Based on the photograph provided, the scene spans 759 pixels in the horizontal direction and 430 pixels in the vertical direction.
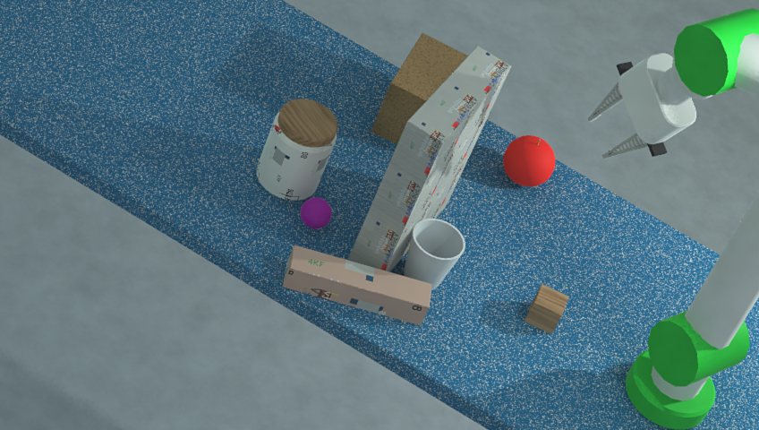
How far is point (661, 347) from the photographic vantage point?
112.93 inches

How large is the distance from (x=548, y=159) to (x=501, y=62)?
27.2 cm

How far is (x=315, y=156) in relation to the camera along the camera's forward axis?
115.74 inches

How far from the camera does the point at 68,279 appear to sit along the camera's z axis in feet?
12.449

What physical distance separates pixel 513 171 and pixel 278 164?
0.372 metres

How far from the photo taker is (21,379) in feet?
11.859

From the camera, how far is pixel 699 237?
14.321 feet

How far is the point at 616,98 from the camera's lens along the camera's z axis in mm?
2884

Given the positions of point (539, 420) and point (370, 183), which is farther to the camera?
point (370, 183)

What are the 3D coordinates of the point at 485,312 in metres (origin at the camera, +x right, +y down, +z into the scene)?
(0.144, 0.132, 2.969)

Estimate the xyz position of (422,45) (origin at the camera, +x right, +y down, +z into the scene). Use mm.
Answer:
(63, -245, 3159)

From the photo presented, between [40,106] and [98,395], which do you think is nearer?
[40,106]

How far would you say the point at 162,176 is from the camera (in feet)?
9.717

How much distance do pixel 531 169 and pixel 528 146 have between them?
0.034m

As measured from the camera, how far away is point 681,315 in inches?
112.54

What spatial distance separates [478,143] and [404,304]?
1.312 feet

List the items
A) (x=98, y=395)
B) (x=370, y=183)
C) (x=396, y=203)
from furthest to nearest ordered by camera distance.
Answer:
(x=98, y=395) → (x=370, y=183) → (x=396, y=203)
